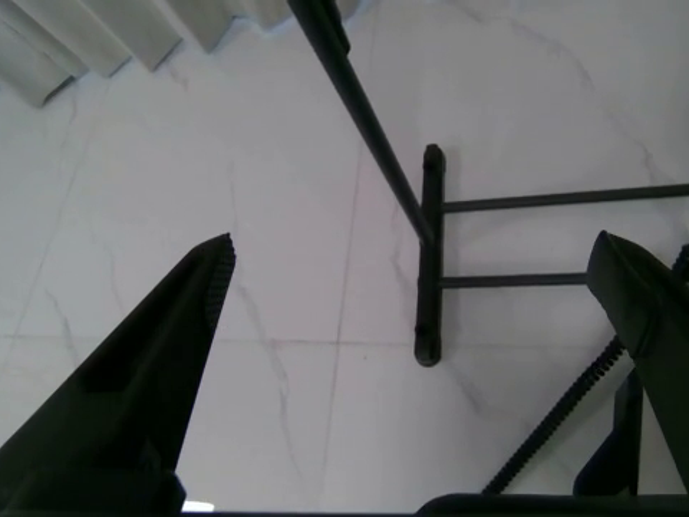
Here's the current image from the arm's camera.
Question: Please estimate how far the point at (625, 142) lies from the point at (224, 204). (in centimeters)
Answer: 78.1 centimetres.

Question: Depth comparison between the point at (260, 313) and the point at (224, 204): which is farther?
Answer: The point at (224, 204).

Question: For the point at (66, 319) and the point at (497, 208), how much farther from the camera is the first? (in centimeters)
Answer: 24.8 centimetres.

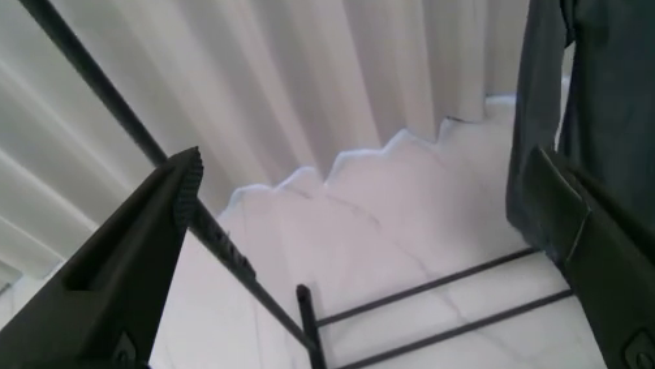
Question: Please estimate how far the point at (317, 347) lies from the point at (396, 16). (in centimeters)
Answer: 92.4 centimetres.

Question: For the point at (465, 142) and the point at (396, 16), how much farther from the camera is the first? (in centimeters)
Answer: 30.4 centimetres.

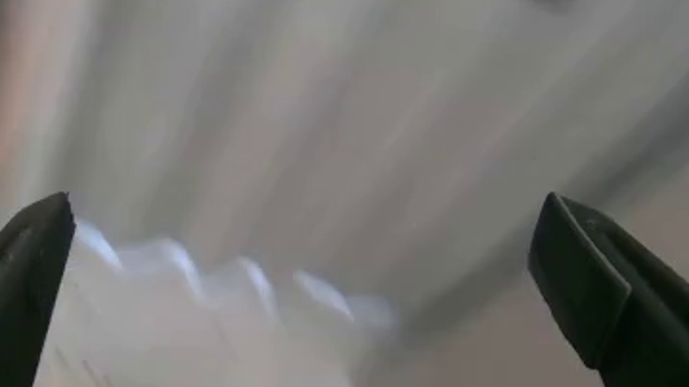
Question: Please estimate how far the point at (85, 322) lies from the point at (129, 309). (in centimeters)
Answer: 10.6 centimetres.

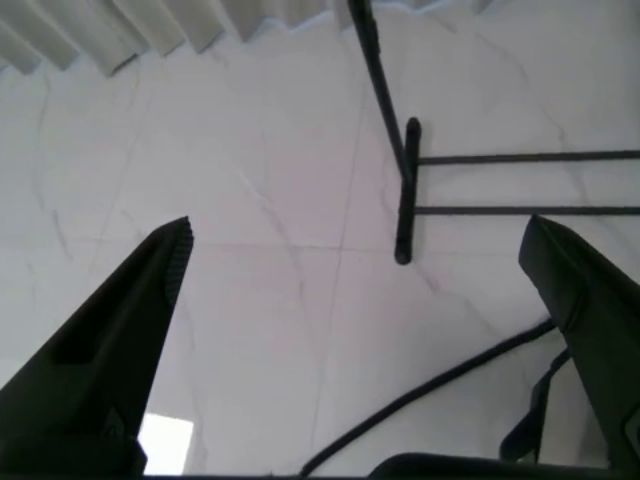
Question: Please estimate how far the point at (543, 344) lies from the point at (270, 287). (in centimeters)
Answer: 63.7 centimetres.

